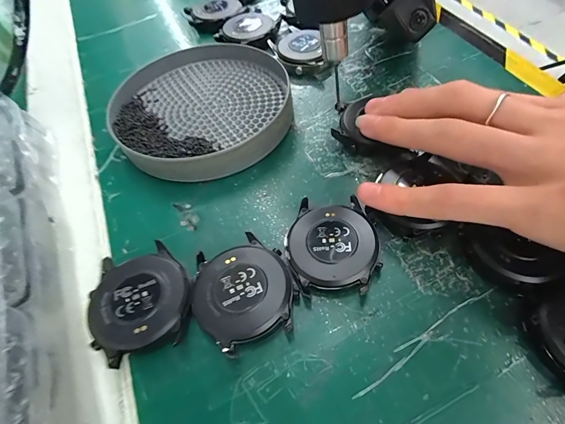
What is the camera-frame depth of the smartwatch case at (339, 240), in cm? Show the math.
Edge pixels: (351, 195), (351, 287)
Actual size parallel to the image plane ≈ 4.5 cm
Size in pixels = 287 - 195 = 92 px
Focal length ≈ 310 px
Distance = focal length * actual size / size in pixels = 310 * 4.5 / 92 = 15.2 cm
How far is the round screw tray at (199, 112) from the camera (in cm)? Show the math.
Edge pixels: (107, 112), (293, 112)
Actual size parallel to the image plane ≈ 12.3 cm
Size in pixels = 293 - 107 = 186 px
Distance = focal length * actual size / size in pixels = 310 * 12.3 / 186 = 20.5 cm
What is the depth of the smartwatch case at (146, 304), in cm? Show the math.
Edge pixels: (110, 257), (110, 368)
Actual size parallel to the image plane ≈ 5.1 cm
Size in pixels = 368 - 257 = 111 px
Distance = focal length * actual size / size in pixels = 310 * 5.1 / 111 = 14.2 cm
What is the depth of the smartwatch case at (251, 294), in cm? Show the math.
Edge pixels: (246, 231), (246, 343)
Actual size parallel to the image plane ≈ 5.2 cm
Size in pixels = 343 - 231 = 112 px
Distance = focal length * actual size / size in pixels = 310 * 5.2 / 112 = 14.4 cm
